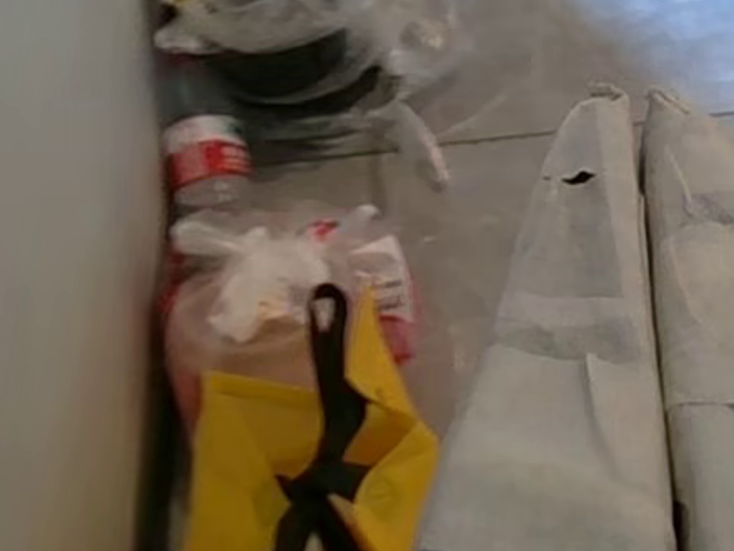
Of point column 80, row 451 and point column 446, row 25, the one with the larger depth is point column 446, row 25.
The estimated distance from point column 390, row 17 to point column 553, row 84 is 0.19 m.
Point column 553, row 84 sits 1.09 m from the camera.
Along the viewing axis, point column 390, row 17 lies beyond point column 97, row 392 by 0.28 m.
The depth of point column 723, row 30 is 1.11 m.
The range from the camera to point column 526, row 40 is 1.13 m.
